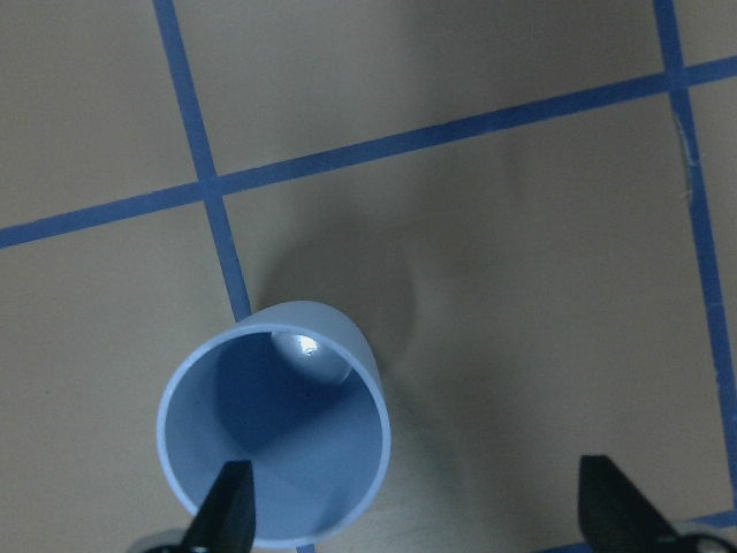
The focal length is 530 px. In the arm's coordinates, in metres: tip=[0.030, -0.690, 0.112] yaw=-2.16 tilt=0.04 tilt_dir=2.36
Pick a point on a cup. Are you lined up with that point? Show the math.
Cup: at (275, 427)
Spot straight below the gripper: (397, 360)
Gap right in the picture ~ -0.056 m
Gap up in the picture ~ -0.021 m
Picture right, in the arm's axes = (cos(yaw), sin(yaw)) = (cos(-2.16), sin(-2.16)) = (-0.556, -0.831)
Picture up, in the arm's axes = (-sin(yaw), cos(yaw)) = (0.831, -0.556)
Move = gap right * picture right + gap up * picture up = -0.056 * (-0.556, -0.831) + (-0.021) * (0.831, -0.556) = (0.014, 0.058) m
New position = tip + move = (0.030, -0.690) + (0.014, 0.058) = (0.044, -0.632) m
Distance to move = sqrt(0.014**2 + 0.058**2) = 0.060 m
Lined up (within 0.02 m)? 0.060 >= 0.02, so no
